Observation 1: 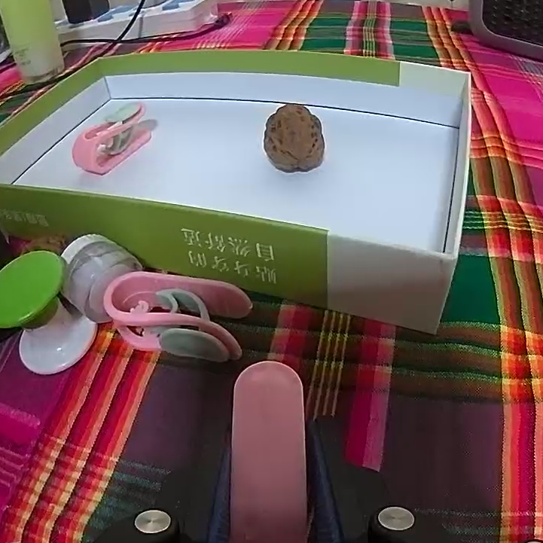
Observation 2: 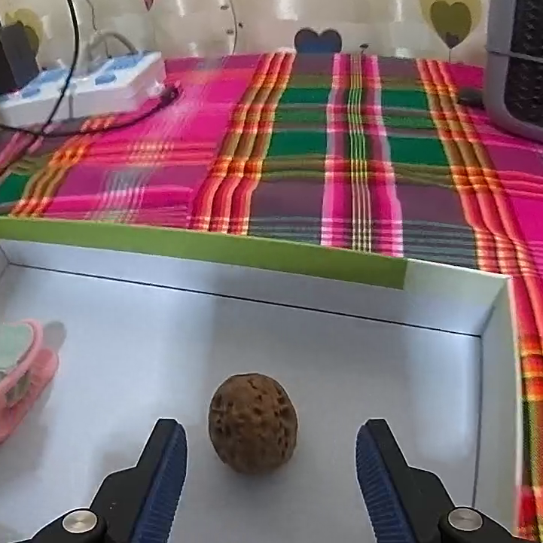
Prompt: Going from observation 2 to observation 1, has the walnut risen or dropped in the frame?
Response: risen

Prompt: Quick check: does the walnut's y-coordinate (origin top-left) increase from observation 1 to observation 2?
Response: yes

